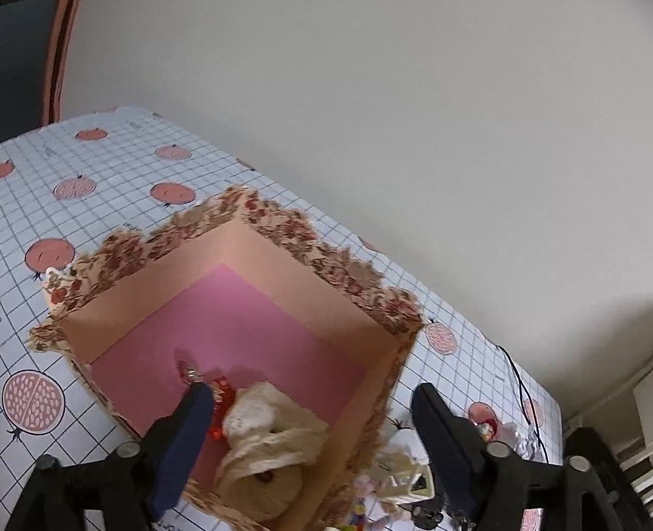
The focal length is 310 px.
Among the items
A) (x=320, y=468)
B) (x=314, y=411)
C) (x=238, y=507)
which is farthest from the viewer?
(x=314, y=411)

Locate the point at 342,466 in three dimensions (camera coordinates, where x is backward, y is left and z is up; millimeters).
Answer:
(-183, -13, -137)

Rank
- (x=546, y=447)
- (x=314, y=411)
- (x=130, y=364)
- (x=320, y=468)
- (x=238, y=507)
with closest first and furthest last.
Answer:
(x=238, y=507) → (x=320, y=468) → (x=130, y=364) → (x=314, y=411) → (x=546, y=447)

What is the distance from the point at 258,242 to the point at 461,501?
31.1cm

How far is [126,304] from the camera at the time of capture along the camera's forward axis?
0.764ft

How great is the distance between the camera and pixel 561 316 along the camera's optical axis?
0.476 m

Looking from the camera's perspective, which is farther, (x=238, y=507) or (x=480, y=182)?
(x=480, y=182)

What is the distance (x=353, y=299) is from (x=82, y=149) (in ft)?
1.814

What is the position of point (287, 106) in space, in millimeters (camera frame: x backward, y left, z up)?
(-557, 71, 314)

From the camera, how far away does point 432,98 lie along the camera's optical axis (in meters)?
0.448

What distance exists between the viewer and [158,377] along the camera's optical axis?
0.239 metres

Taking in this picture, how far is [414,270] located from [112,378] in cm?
52.3

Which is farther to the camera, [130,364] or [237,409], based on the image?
[130,364]

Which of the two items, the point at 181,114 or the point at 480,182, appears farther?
the point at 181,114

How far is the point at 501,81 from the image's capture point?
1.255 ft

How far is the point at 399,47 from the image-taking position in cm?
43.0

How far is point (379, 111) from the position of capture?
0.494 m

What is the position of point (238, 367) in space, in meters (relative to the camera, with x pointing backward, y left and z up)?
(-0.285, 0.086, -0.099)

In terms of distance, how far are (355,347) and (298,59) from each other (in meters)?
0.523

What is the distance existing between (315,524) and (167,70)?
92.0 cm

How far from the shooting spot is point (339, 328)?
0.334 m

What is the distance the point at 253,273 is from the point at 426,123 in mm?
372

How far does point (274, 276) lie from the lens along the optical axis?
348 mm
